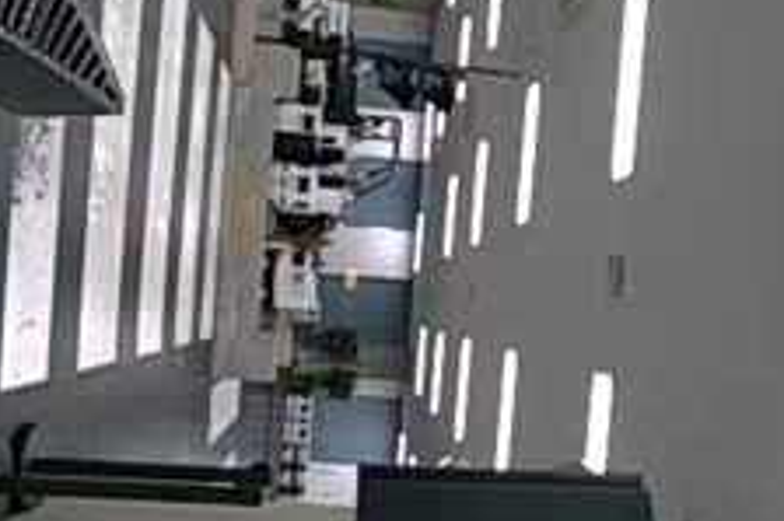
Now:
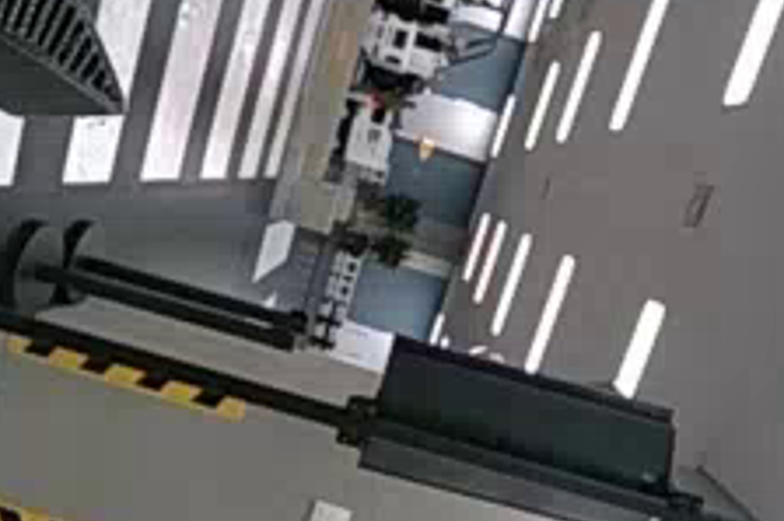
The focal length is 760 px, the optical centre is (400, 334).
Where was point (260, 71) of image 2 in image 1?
[176, 242]
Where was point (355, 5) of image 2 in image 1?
[254, 163]
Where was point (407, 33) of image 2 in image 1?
[309, 177]
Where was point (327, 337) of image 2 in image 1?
[294, 483]
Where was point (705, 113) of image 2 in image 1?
[599, 191]
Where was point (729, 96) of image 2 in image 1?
[616, 171]
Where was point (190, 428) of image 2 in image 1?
out of view
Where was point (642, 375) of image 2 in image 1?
[608, 448]
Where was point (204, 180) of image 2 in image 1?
[142, 356]
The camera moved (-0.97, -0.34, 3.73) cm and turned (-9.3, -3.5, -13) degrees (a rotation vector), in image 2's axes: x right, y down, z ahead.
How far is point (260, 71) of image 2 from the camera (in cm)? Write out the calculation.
Match in image 1: (176, 242)
Lens distortion: small
Without the rotation = (176, 242) rotated by (9.3, 3.5, 13) degrees = (259, 72)
Parallax in x = 259 - 260 = -1 px, too small to triangulate
Estimated depth ≈ 431.1 cm
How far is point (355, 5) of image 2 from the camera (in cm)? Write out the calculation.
Match in image 1: (254, 163)
Lens distortion: small
Without the rotation = (254, 163) rotated by (9.3, 3.5, 13) degrees = (353, 5)
Parallax in x = 353 - 355 = -2 px, too small to triangulate
Estimated depth ≈ 604.4 cm
